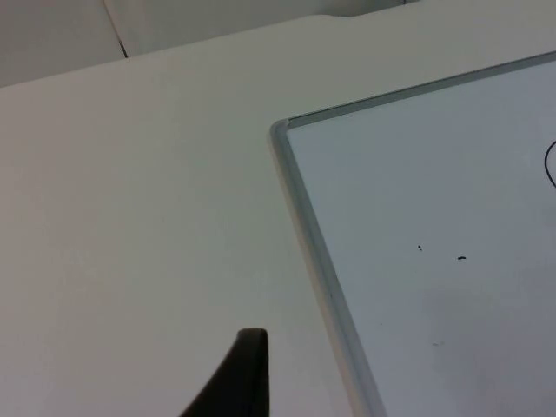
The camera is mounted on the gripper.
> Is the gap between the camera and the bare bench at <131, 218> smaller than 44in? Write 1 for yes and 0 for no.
1
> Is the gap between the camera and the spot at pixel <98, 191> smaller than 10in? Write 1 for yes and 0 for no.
0
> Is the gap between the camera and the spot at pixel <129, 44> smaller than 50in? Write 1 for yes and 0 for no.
1
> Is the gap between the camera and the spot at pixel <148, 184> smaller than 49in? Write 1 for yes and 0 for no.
1
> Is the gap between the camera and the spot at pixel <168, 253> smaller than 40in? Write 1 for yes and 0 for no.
1
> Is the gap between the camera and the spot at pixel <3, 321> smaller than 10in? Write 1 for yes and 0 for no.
0
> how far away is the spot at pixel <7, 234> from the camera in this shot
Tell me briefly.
From where the picture was taken, the spot at pixel <7, 234> is about 20.7in away.
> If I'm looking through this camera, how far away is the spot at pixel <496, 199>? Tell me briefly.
The spot at pixel <496, 199> sits 19.0in from the camera.
